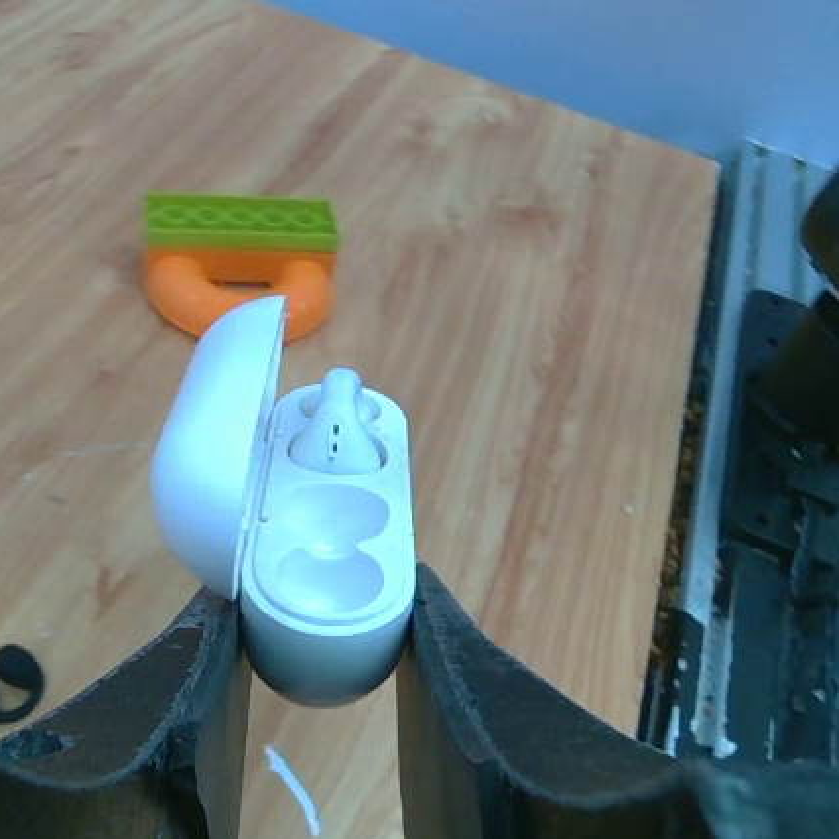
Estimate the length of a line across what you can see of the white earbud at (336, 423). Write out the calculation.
Physical size ≈ 1.2 cm
Edge pixels: (299, 431), (371, 416)
Apparent size = √((371 − 299)² + (431 − 416)²) = 74 px
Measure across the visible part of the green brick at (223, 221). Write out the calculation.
Physical size ≈ 9.4 cm
Edge pixels: (144, 220), (335, 224)
Apparent size = √((335 − 144)² + (224 − 220)²) = 191 px
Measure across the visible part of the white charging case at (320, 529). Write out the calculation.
Physical size ≈ 5.1 cm
Edge pixels: (195, 351), (402, 645)
Apparent size = √((402 − 195)² + (645 − 351)²) = 360 px
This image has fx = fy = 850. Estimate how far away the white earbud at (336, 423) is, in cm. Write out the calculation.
Distance from the camera = focal length × physical size / apparent size = 850 × 1.2 / 74 = 13.8 cm
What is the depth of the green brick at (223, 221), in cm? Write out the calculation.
Distance from the camera = focal length × physical size / apparent size = 850 × 9.4 / 191 = 41.8 cm
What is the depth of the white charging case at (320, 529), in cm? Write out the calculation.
Distance from the camera = focal length × physical size / apparent size = 850 × 5.1 / 360 = 12.0 cm
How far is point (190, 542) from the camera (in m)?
0.106
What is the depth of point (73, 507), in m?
0.337
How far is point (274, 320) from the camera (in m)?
0.131
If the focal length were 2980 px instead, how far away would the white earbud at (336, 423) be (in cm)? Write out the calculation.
Distance from the camera = focal length × physical size / apparent size = 2980 × 1.2 / 74 = 48.3 cm
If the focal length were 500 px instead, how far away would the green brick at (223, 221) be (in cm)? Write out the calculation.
Distance from the camera = focal length × physical size / apparent size = 500 × 9.4 / 191 = 24.6 cm
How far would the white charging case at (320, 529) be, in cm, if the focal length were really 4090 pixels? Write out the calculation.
Distance from the camera = focal length × physical size / apparent size = 4090 × 5.1 / 360 = 57.9 cm
